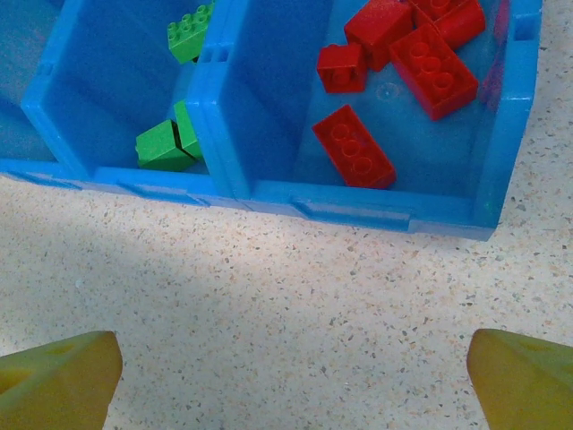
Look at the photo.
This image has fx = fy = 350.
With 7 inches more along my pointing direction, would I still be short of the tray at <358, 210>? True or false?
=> False
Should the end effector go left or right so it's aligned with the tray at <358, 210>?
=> Confirmed: right.
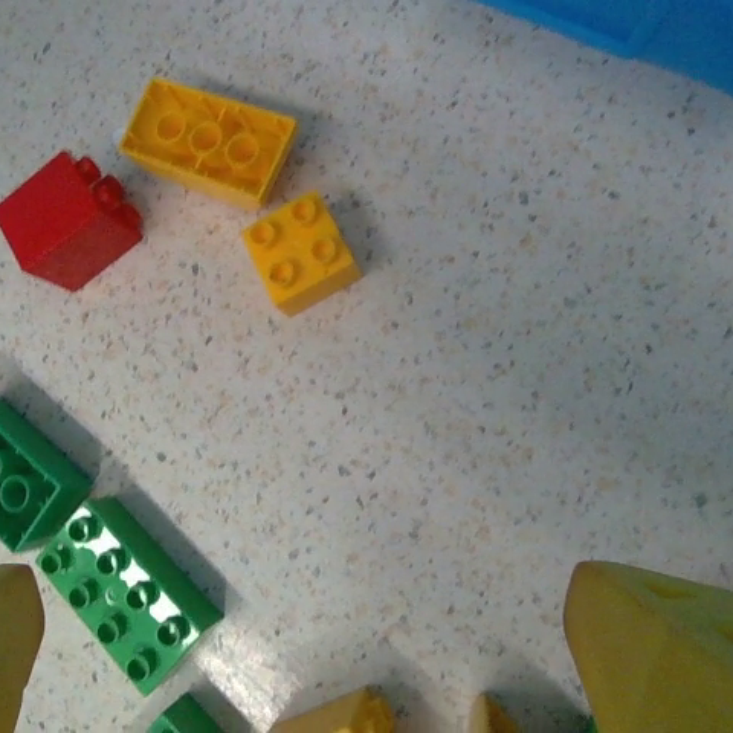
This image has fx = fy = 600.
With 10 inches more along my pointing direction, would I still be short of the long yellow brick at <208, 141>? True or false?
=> False
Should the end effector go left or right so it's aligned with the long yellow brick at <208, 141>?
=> Confirmed: left.
